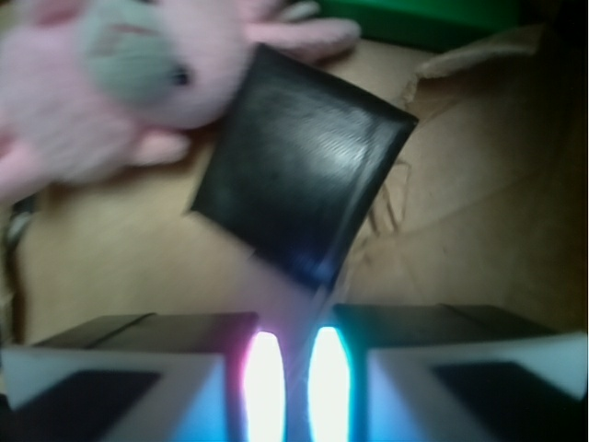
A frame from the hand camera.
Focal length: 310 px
**Question:** Tell me the distance from the viewpoint to point (532, 75).
**Answer:** Its depth is about 8.3 cm.

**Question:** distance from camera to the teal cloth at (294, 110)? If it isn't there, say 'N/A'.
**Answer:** N/A

**Question:** If I'm looking through this camera, how far away is the pink bunny at (109, 84)? If it isn't there, say 'N/A'.
**Answer:** The camera is 6.2 cm from the pink bunny at (109, 84).

